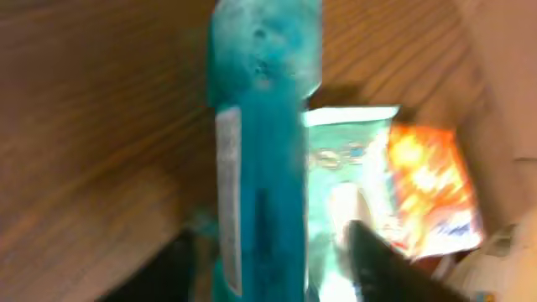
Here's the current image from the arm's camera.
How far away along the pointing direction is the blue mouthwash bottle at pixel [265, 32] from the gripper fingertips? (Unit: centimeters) 1.7 centimeters or so.
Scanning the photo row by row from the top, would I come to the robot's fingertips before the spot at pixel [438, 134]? No.
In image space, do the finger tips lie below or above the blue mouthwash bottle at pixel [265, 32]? In the frame, the finger tips are below the blue mouthwash bottle at pixel [265, 32].
